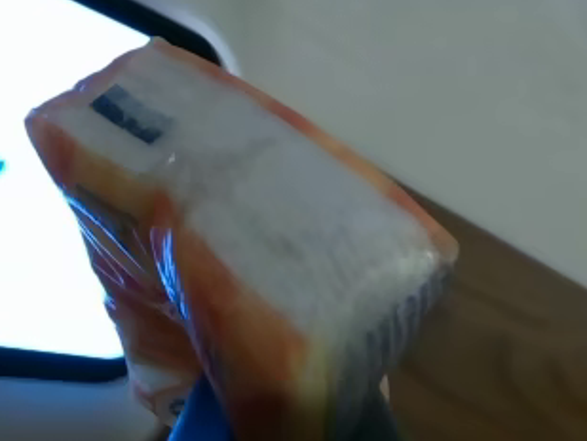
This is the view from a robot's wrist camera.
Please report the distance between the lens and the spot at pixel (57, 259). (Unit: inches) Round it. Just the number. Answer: 5
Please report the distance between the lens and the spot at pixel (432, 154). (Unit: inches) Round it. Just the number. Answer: 12
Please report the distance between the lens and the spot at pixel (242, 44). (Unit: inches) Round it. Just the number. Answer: 9
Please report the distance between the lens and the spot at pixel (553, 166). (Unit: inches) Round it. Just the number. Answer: 12
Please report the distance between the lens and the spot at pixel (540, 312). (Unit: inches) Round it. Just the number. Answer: 18
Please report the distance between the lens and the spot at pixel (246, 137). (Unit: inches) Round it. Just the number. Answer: 3
